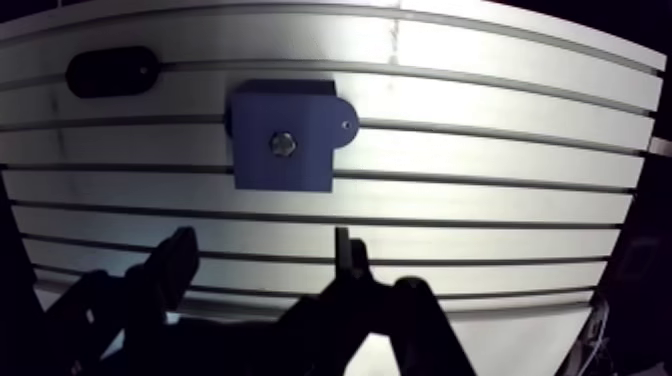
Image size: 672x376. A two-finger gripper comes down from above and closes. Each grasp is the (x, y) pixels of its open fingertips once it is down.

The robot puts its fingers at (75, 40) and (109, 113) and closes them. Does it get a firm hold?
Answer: Yes

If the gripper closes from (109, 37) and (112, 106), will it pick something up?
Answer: Yes

